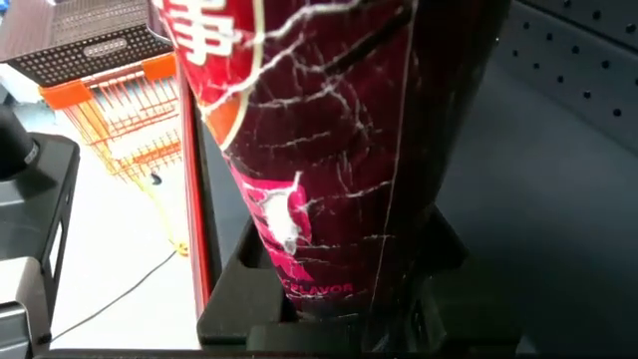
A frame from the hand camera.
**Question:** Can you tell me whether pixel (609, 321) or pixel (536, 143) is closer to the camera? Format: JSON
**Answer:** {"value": "pixel (609, 321)"}

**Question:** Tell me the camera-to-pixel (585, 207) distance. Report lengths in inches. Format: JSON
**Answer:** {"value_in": 8.2}

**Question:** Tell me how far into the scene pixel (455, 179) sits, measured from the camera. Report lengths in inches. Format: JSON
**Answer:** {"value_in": 9.1}

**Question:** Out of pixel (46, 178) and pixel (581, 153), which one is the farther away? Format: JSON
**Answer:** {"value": "pixel (46, 178)"}

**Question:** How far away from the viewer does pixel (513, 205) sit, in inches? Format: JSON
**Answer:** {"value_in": 8.4}

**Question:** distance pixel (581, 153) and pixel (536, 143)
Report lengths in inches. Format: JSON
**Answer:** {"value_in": 1.1}

